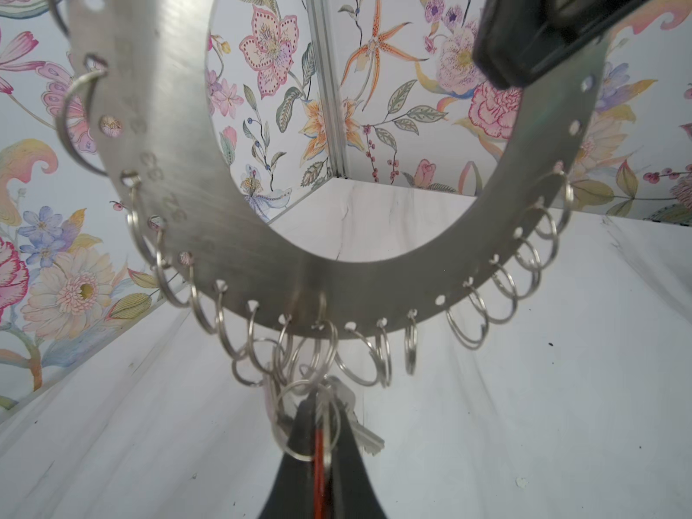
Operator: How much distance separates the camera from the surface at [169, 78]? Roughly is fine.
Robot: The depth is 0.06m.
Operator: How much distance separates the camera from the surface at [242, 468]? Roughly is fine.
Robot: The depth is 0.29m.
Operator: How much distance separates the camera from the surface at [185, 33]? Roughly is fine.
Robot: The depth is 0.06m.
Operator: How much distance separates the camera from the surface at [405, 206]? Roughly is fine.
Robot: The depth is 0.63m.
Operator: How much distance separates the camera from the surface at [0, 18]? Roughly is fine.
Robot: The depth is 0.30m.
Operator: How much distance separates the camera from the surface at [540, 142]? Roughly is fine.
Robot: The depth is 0.10m.
